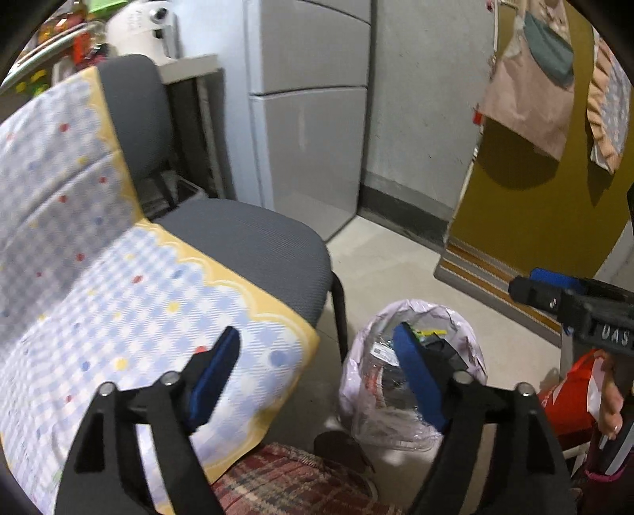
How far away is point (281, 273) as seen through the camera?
0.262 metres

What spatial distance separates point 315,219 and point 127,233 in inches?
23.98

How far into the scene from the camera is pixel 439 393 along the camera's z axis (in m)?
0.065

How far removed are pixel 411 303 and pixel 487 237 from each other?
62.0 centimetres

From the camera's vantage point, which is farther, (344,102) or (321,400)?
(344,102)

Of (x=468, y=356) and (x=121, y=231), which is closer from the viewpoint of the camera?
(x=121, y=231)

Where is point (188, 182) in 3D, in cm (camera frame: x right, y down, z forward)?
(-40.7, -26.9, 66.9)

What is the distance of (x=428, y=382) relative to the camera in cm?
7.3

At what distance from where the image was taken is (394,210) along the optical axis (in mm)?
1059

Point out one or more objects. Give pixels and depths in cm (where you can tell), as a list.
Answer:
- pale pink bag [470, 349]: 38.5 cm
- grey chair [246, 238]: 30.5 cm
- yellow door [527, 206]
- checked cushion [119, 300]: 24.1 cm
- red bag [570, 400]
- plaid fabric [293, 483]

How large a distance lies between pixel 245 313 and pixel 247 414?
9.7 centimetres

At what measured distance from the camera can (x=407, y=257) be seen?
949 mm

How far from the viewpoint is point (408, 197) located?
97.7cm

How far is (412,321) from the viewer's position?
486mm

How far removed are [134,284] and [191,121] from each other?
1.906 feet

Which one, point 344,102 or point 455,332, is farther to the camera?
point 344,102

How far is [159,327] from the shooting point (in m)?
0.214

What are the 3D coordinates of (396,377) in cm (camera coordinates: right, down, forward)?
(14.3, 19.7, 38.9)
